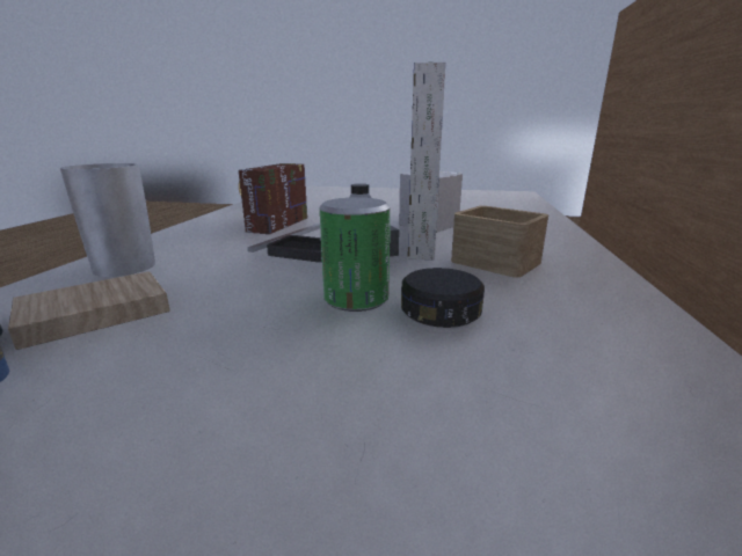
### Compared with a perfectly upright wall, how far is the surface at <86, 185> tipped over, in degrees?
1

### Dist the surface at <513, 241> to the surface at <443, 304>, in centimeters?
18

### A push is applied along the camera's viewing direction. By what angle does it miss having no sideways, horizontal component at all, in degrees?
69

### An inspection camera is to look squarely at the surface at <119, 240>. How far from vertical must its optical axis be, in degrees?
88

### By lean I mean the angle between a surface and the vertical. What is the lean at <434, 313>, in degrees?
0

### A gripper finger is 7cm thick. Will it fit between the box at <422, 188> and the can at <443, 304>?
yes

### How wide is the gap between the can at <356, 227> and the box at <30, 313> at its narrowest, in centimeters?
16

